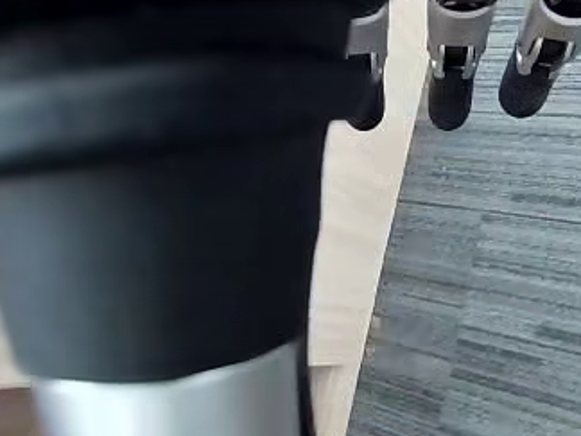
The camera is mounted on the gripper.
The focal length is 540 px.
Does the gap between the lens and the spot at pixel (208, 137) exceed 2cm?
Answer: Yes
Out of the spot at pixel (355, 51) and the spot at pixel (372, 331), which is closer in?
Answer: The spot at pixel (355, 51)
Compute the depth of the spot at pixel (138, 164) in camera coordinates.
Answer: About 4.9cm
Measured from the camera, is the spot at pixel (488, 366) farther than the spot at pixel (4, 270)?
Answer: Yes
